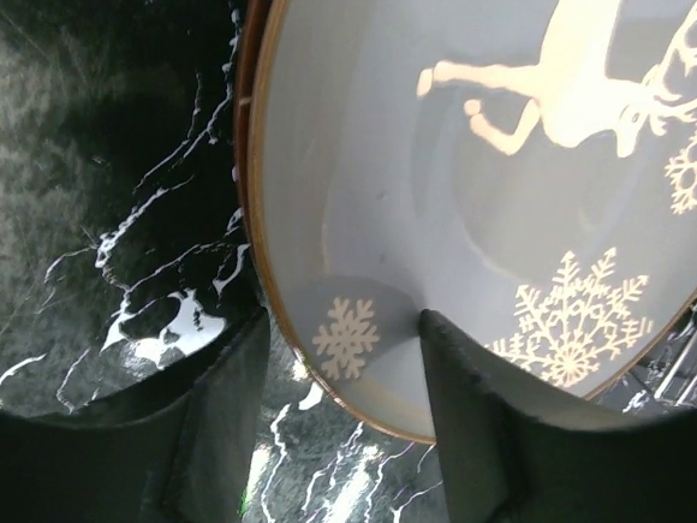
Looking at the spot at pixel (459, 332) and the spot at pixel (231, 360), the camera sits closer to the spot at pixel (231, 360).
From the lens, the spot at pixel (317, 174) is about 11 centimeters away.
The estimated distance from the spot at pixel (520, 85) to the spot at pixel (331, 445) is 15 centimeters.
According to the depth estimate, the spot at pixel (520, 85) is 14 centimeters from the camera.
